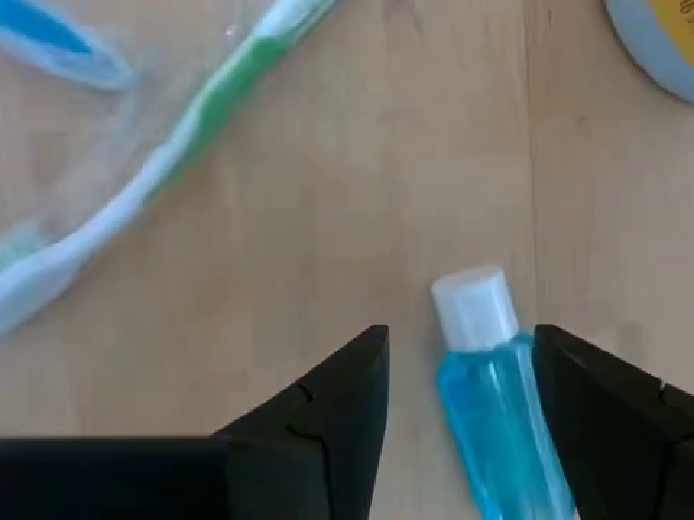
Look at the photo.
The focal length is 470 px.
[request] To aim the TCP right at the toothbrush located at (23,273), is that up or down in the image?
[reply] up
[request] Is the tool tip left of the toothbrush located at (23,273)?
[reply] no
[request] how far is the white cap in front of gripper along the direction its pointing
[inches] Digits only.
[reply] 1.2
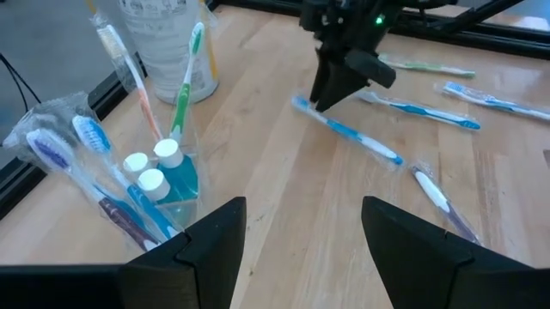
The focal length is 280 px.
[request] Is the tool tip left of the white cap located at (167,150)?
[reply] no
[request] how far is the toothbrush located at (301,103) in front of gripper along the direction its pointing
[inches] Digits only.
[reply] 13.8
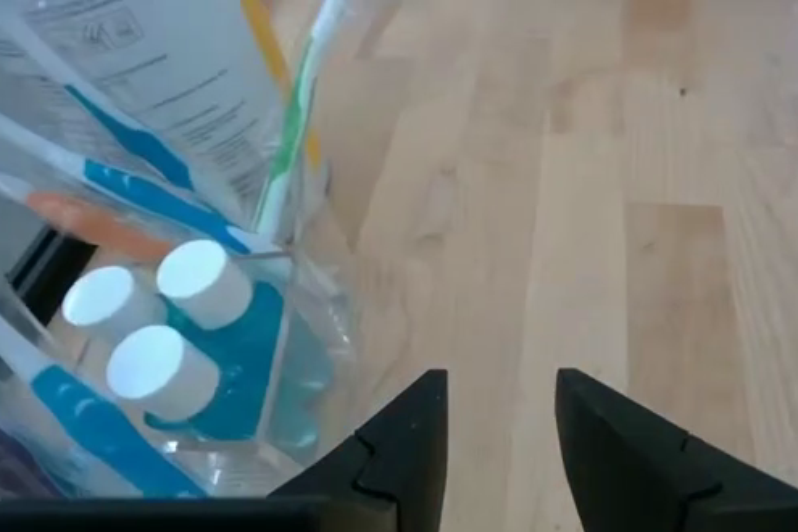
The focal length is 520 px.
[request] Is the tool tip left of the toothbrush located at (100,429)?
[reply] no
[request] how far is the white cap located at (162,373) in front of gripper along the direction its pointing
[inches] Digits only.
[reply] 1.1
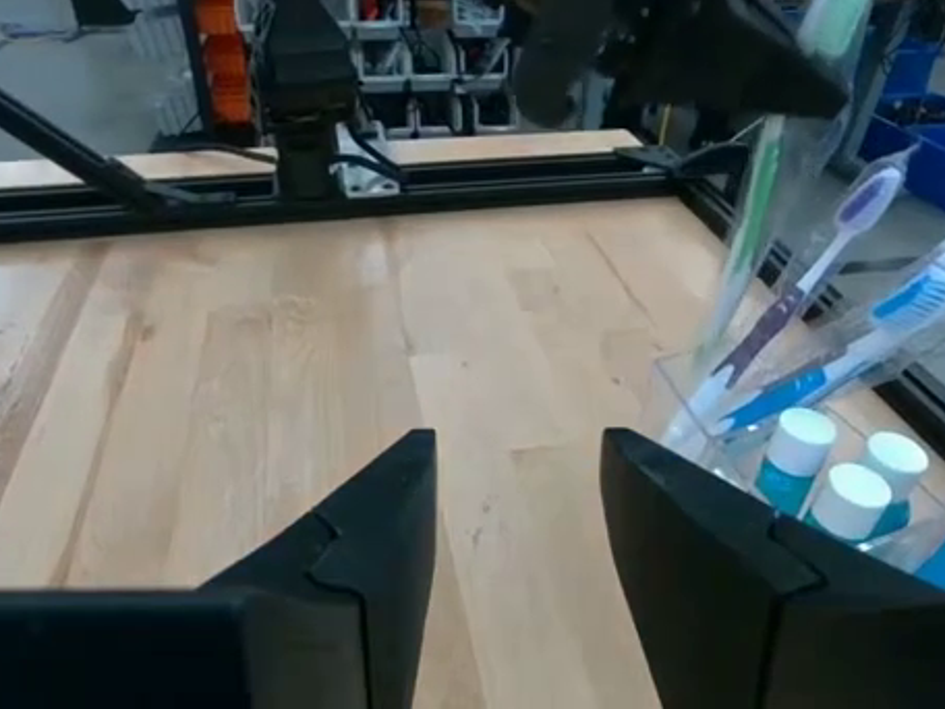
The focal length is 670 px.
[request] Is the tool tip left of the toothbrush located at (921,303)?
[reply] yes
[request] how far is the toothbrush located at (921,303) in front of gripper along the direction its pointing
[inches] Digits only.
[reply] 5.4
